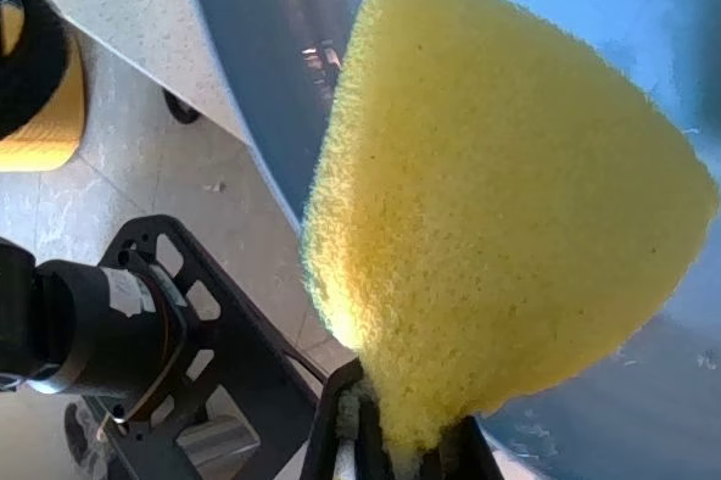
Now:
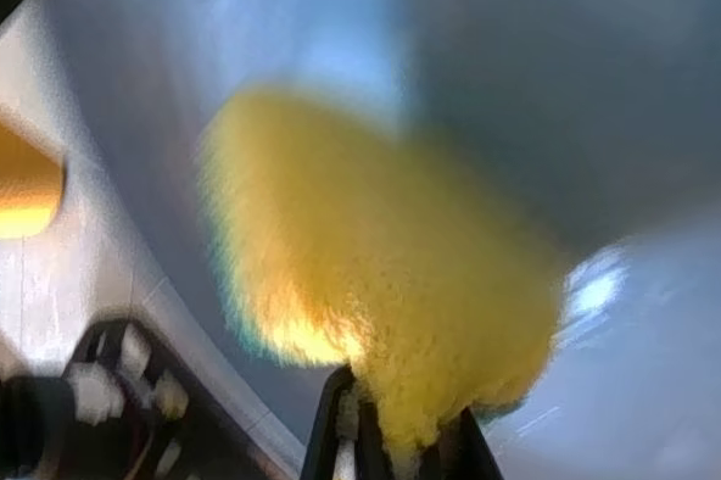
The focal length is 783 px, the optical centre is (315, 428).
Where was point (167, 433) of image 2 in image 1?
[198, 339]
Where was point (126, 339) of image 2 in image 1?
[159, 245]
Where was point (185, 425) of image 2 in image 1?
[219, 328]
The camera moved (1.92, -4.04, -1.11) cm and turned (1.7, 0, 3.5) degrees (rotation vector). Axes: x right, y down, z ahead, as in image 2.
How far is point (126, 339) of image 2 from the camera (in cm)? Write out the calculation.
In image 1: (159, 245)
Lens distortion: small
With the camera's turn undone = (159, 245) rotated by (-1.7, 0, -3.5) degrees = (150, 279)
Parallax in y = 279 - 339 = -60 px
Pixels from centre = 279 - 428 = -149 px
Depth = (focal length · move down - pixels from centre · move ahead) / parallax = (783 · (-4.04) - (-149) · (-1.11)) / (-60) = (-3163.32 - 165.39) / (-60) = -3328.71 / (-60) = 55.5 cm
